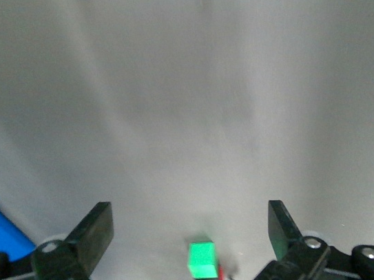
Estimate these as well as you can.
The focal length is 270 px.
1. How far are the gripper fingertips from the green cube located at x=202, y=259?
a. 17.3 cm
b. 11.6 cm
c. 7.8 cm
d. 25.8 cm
d
